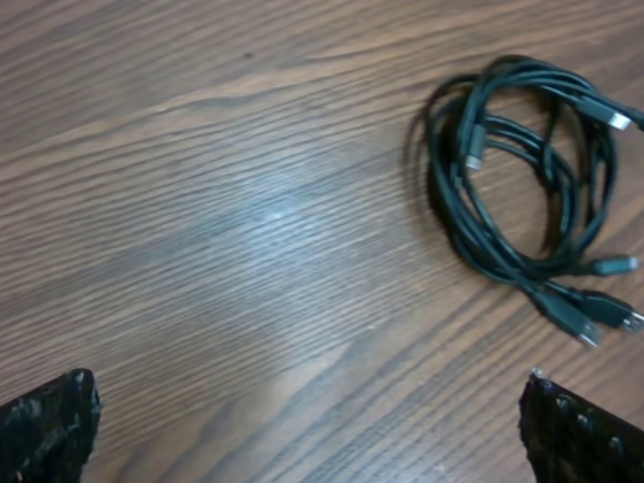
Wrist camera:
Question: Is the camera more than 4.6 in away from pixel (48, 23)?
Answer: yes

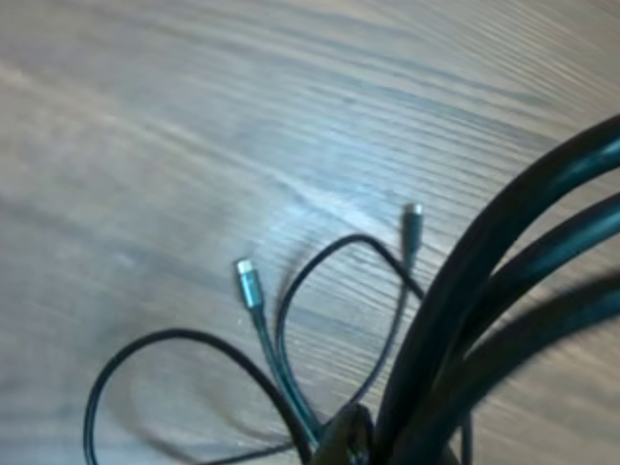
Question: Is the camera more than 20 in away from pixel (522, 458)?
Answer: no

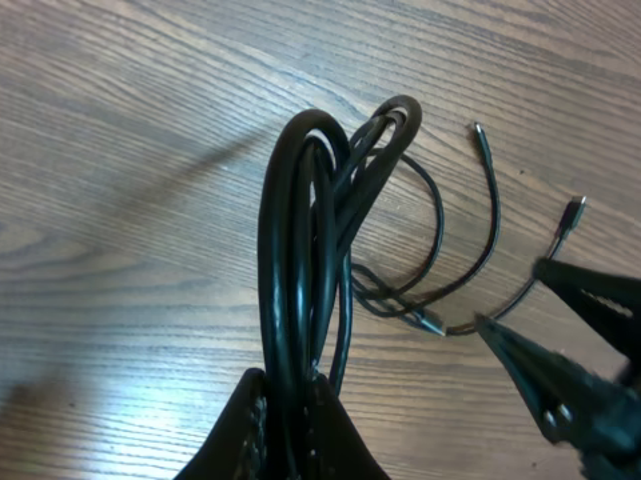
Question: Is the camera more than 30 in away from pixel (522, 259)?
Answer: no

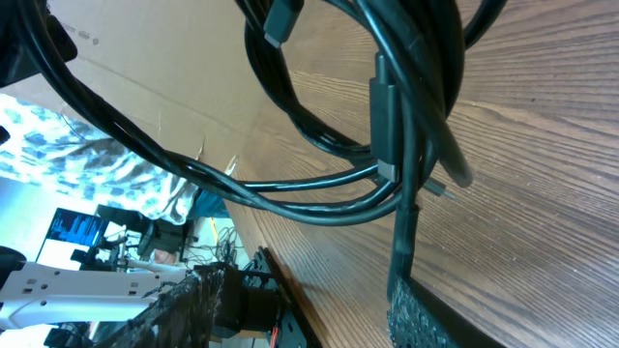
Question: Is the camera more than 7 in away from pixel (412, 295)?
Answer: no

